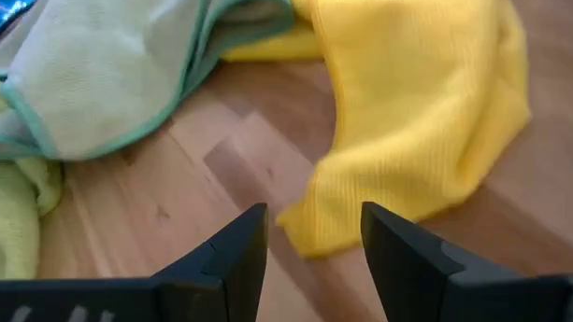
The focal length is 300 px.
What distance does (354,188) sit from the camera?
0.406 ft

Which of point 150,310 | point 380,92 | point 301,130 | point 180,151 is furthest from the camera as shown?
point 180,151

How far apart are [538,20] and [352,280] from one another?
15.4 centimetres

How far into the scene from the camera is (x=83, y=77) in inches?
7.15

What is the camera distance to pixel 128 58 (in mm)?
202

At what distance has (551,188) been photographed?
0.12 meters

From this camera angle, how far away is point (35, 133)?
0.547 ft

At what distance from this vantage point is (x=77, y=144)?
0.17 m

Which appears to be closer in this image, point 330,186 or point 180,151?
point 330,186

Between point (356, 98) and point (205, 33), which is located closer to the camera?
point (356, 98)

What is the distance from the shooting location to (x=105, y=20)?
20.8 centimetres

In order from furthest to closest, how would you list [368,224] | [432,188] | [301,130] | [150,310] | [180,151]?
1. [180,151]
2. [301,130]
3. [432,188]
4. [368,224]
5. [150,310]

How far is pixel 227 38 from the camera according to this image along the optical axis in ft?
0.64

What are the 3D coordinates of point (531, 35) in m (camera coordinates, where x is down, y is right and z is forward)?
(-0.061, 0.118, 0.144)

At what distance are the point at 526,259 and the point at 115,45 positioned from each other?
25.0 cm

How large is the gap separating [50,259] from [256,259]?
18.2 cm

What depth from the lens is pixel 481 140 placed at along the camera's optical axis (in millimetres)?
124

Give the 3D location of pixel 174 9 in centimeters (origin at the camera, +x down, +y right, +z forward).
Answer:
(-10.3, -7.6, 20.6)

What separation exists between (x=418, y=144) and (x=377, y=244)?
0.05m

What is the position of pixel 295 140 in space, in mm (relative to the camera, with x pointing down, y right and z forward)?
(-11, 5, 165)

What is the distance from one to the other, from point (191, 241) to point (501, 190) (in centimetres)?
14.7

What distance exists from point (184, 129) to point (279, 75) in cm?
7.1

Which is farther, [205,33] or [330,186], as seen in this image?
[205,33]
